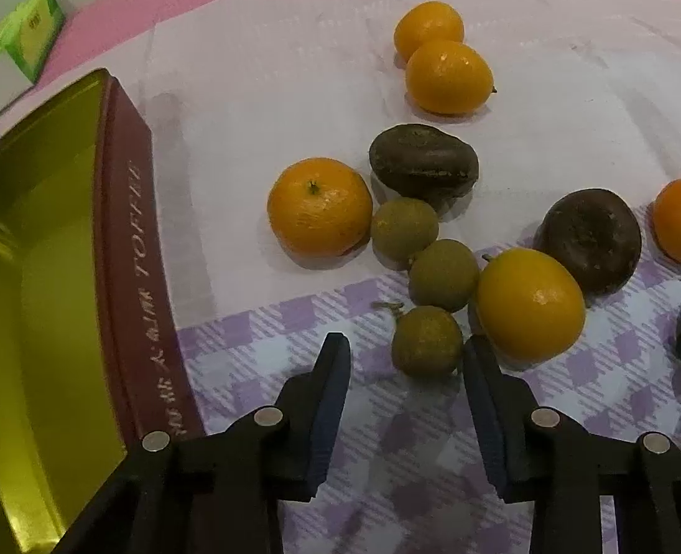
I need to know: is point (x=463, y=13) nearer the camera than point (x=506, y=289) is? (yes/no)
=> no
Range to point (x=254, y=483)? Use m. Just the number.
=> 0.064
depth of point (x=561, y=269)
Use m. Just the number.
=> 0.108
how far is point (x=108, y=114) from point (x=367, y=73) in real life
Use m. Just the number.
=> 0.133
